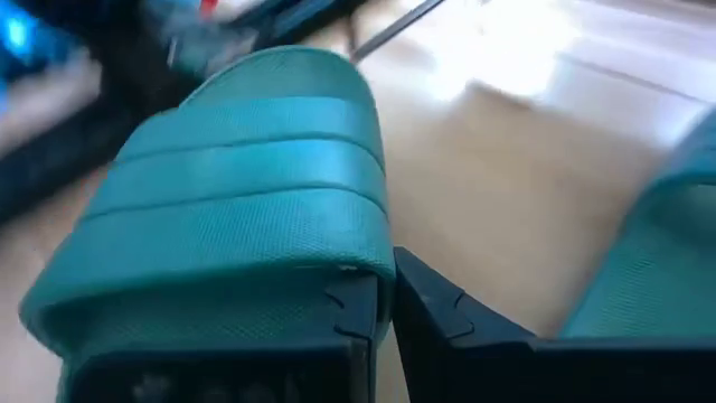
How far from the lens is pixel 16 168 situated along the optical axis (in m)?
0.24

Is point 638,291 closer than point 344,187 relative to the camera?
No

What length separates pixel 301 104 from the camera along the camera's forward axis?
0.437ft

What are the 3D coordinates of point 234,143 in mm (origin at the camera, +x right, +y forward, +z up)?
(-41, 122, 20)

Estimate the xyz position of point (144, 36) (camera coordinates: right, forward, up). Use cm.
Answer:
(-14.4, 24.6, 11.3)

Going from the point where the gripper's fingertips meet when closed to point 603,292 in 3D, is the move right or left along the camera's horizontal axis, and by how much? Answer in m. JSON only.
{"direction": "right", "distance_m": 0.103}

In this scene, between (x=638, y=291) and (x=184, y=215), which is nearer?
(x=184, y=215)

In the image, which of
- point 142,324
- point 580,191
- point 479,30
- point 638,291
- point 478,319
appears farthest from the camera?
point 479,30

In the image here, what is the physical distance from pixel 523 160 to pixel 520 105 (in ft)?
0.17

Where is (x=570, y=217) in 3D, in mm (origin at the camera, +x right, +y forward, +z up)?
(115, 194, -8)

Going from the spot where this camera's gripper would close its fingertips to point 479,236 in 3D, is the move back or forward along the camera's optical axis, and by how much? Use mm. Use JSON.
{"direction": "forward", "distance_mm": 84}

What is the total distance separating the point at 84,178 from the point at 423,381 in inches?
11.35

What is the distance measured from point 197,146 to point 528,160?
18.7cm

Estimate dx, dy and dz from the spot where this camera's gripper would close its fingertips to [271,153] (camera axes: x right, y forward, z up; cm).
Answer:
(-3.8, 0.8, 3.4)

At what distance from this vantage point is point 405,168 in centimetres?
22.9

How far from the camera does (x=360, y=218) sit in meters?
0.10

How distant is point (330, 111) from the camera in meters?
0.13

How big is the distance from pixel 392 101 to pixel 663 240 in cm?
18.1

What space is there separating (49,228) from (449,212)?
25.6 cm

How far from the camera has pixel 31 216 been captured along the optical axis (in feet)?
0.81

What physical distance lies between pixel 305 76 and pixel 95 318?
0.12m

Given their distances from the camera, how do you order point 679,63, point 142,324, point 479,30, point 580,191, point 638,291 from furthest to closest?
point 479,30 > point 679,63 > point 580,191 > point 638,291 > point 142,324

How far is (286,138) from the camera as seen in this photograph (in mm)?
122

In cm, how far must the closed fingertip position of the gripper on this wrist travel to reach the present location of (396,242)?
9.0

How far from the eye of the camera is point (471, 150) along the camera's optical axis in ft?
0.76

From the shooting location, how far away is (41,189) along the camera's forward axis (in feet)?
0.82

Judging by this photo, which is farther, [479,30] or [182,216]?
[479,30]
